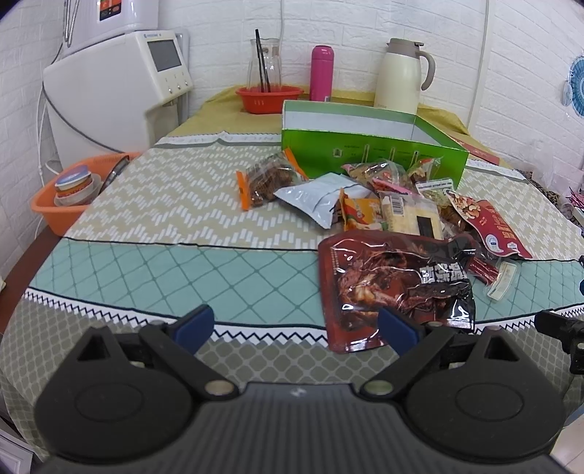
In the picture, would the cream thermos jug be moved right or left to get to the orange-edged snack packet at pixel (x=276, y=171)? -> left
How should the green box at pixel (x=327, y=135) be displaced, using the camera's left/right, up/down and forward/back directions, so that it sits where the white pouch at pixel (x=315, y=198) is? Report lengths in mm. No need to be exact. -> left by 19, down by 89, back by 43
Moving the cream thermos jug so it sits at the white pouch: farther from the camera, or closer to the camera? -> closer
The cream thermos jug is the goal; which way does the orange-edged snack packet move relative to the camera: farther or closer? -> farther
